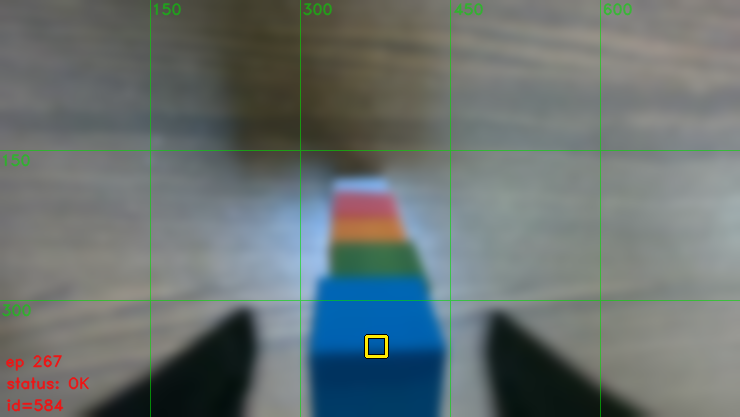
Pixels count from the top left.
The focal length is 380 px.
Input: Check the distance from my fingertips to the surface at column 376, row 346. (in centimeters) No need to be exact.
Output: 2 centimetres
